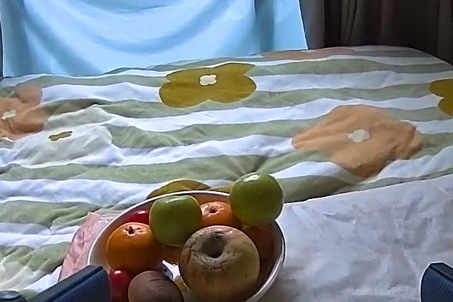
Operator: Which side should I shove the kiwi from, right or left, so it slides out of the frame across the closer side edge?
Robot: right
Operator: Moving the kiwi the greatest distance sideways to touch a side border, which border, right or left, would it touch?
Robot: right
